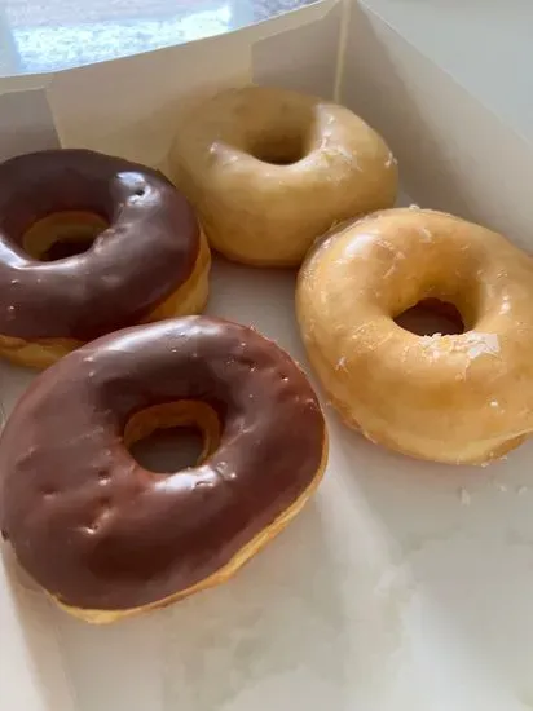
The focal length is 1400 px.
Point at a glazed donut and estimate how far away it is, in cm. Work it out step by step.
Location: (277, 172)
Edge pixels: (171, 169), (396, 175)
Size in the image = √((396 − 171)² + (175 − 169)²) = 225 px
Actual size ≈ 8.2 cm
Depth = focal length × actual size ÷ size in the image = 1400 × 8.2 ÷ 225 = 51.0 cm
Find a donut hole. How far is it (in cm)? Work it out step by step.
Location: (172, 436)
Edge pixels: (126, 445), (219, 425)
Size in the image = √((219 − 126)² + (445 − 425)²) = 95 px
Actual size ≈ 3.1 cm
Depth = focal length × actual size ÷ size in the image = 1400 × 3.1 ÷ 95 = 45.7 cm
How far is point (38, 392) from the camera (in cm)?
43.6
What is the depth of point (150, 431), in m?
0.456
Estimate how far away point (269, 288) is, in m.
0.520
